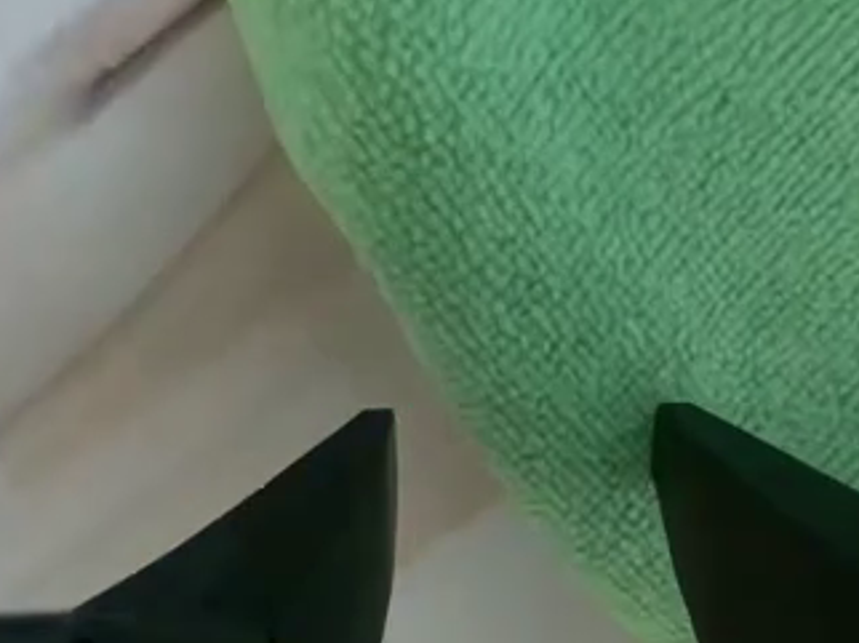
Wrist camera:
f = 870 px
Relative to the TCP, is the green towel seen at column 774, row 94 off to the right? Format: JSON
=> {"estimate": true}
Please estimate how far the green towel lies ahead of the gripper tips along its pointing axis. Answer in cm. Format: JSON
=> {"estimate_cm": 2.6}
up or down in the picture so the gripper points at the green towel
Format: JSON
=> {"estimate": "up"}
